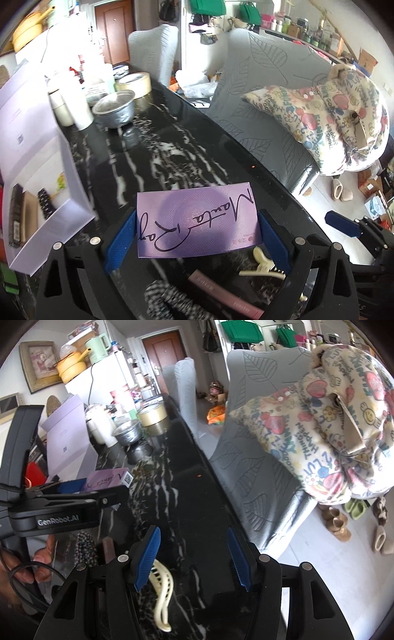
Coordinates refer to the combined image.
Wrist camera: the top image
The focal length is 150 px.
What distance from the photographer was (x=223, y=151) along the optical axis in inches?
9.79

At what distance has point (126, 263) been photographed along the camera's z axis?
0.14 metres

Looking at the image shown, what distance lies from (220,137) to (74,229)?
28.6cm

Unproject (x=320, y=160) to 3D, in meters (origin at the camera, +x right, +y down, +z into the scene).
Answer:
(0.243, -0.012, 0.222)

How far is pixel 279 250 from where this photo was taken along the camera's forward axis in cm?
6.7

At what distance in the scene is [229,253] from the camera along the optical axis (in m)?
0.15

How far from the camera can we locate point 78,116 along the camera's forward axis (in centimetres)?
26.2

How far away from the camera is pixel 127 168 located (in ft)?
0.73

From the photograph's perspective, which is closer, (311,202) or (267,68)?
(267,68)

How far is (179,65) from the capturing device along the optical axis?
1.72 m

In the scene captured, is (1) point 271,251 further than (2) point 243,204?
No

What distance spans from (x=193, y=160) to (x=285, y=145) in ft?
0.80

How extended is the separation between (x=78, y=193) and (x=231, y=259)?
0.22 metres

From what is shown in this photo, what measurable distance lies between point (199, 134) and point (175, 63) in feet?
6.79

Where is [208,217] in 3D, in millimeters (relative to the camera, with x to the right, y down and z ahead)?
(9, 35, 101)

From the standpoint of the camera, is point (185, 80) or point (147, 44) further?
point (185, 80)

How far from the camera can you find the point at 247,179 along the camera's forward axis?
0.712 ft
